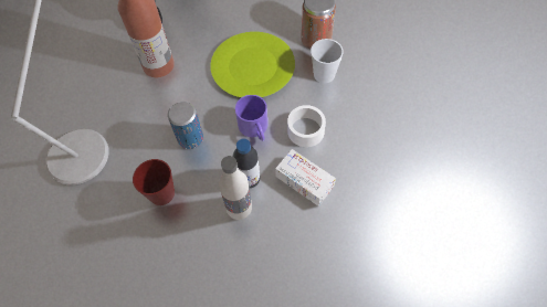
Depth to the cup at <155, 180>, please. Answer in inches. Use a full sentence.
Answer:
The depth of the cup at <155, 180> is 43.6 inches.
Find the depth of the box at <305, 177>. Answer in inches. Use a full sentence.
Answer:
The range from the camera to the box at <305, 177> is 42.3 inches.
Tell me how far into the scene the plate at <252, 64> sits, measured from the camera. Answer in inches. Use a full sentence.
Answer:
The estimated depth of the plate at <252, 64> from the camera is 50.3 inches.
Tell me how far it is between the box at <305, 177> and the cup at <155, 180>. Answer in inches. Use a full sentence.
Answer:
Between the box at <305, 177> and the cup at <155, 180>, the distance is 13.9 inches.
Work out how far the mug at <252, 112> is from the camera's viewpoint. Answer in inches. Use a full sentence.
Answer:
From the viewpoint of this photo, the mug at <252, 112> is 47.5 inches away.
Depth estimate for the point at <260, 109>, please. Answer in inches. Use a full sentence.
Answer:
The distance between the lens and the point at <260, 109> is 46.8 inches.
